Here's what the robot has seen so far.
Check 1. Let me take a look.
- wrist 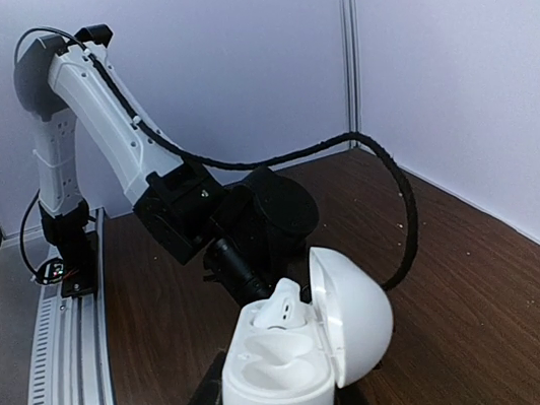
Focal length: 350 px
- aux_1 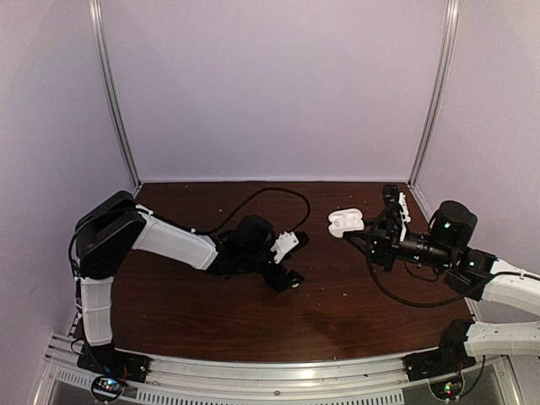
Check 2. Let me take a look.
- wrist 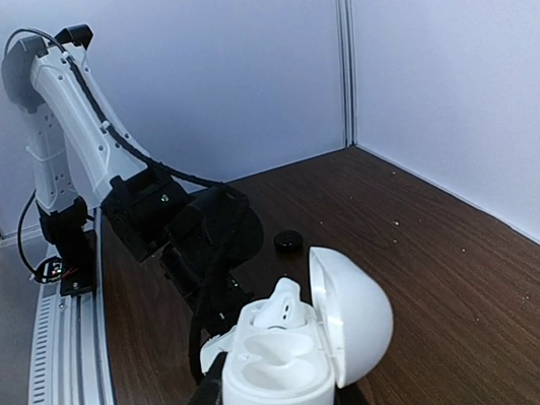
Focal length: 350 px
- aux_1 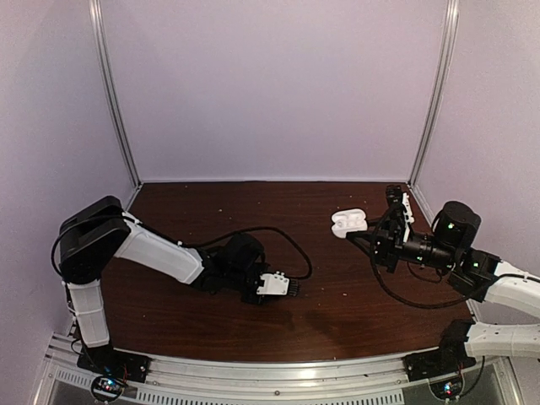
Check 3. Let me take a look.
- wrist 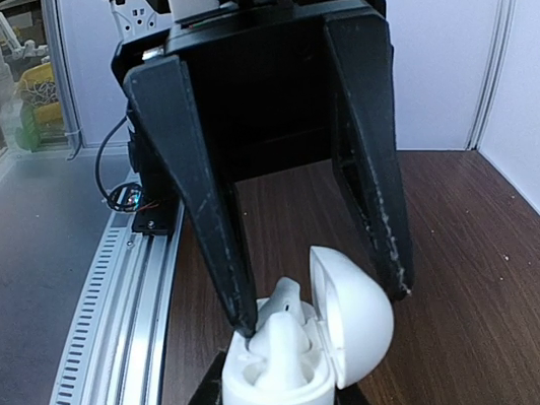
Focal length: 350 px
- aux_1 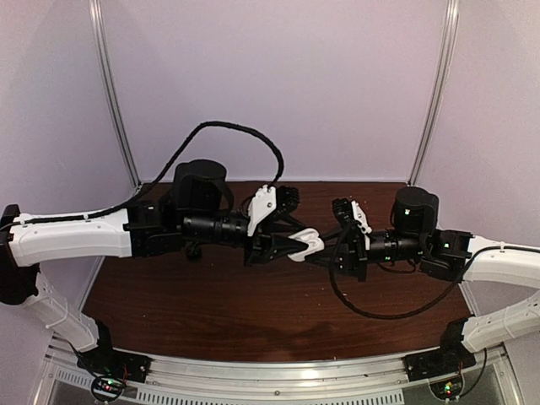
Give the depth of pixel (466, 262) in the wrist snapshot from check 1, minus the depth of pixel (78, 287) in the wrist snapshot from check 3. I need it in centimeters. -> 6.7cm
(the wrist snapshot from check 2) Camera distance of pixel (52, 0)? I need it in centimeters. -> 53.5cm
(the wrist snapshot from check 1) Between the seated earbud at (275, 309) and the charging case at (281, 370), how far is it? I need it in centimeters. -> 2.3cm
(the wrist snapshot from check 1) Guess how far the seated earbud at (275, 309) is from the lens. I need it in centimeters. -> 9.2cm
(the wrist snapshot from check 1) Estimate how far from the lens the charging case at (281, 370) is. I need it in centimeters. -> 6.9cm
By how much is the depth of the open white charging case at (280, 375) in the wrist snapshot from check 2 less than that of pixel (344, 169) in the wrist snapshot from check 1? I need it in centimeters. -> 76.7cm
